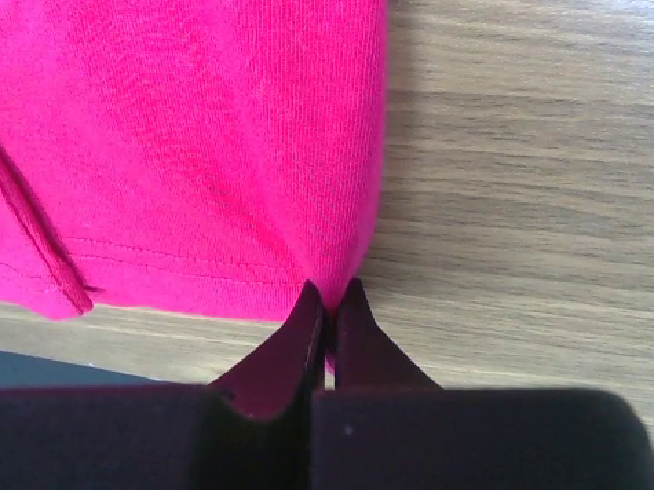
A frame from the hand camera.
Q: Please report the distance between the lens and the spot at pixel (547, 255). Roughly is fine.
A: 128 millimeters
Q: If I drew a straight line from the spot at pixel (439, 413) to the spot at pixel (547, 255), how long would it be? Roughly is fine.
A: 105 millimeters
Q: The spot at pixel (445, 332) vs the spot at pixel (167, 161): is the first one farther from the camera? Answer yes or no.
A: yes
